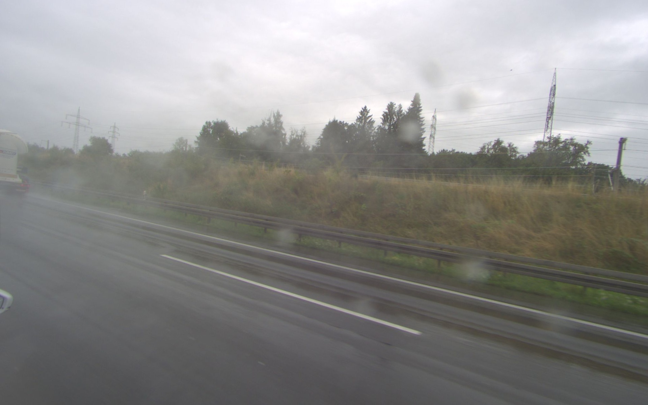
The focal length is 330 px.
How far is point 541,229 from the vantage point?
46.4 feet

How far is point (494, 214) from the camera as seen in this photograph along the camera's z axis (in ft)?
52.9

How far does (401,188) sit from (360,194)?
2.41 m

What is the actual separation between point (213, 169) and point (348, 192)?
13140 mm

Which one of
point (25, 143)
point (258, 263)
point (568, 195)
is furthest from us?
point (25, 143)

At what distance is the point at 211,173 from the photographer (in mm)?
26880

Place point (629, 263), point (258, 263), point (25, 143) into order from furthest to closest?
1. point (25, 143)
2. point (629, 263)
3. point (258, 263)

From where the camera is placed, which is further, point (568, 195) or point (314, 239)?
point (568, 195)

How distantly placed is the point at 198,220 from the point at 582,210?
1826 cm

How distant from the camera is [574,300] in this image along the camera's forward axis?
900cm

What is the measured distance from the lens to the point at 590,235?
1297cm

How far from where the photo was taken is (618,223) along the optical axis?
13.4 meters

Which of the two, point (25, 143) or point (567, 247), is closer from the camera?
point (567, 247)

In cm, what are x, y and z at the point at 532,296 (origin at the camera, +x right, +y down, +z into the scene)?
(594, 233, 955)

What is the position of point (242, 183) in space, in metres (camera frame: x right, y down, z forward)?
(-6.02, -1.94, 24.08)

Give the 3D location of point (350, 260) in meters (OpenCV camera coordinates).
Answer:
(0.95, 1.77, 12.52)

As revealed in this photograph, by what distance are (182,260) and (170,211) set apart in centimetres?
1309

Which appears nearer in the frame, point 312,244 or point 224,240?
point 224,240

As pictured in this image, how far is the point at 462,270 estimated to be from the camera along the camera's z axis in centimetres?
1097

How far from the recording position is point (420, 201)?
60.9 feet

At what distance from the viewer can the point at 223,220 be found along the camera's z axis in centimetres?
1730

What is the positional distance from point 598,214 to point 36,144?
31.4 m

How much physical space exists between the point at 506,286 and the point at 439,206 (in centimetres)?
786
